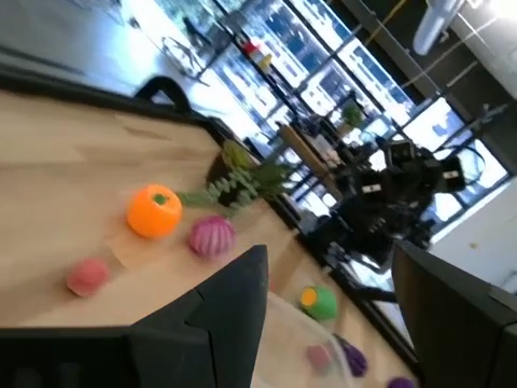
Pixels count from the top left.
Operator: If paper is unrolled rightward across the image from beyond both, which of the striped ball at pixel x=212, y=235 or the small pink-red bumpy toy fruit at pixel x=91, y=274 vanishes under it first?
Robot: the small pink-red bumpy toy fruit
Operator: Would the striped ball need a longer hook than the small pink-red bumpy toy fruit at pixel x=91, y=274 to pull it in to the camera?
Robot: yes
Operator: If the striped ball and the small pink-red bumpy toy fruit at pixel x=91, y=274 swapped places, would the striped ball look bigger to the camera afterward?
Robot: yes
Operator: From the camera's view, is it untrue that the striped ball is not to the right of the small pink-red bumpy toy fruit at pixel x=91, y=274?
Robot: yes
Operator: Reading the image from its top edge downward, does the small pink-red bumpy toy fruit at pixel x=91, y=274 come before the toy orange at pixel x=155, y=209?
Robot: no
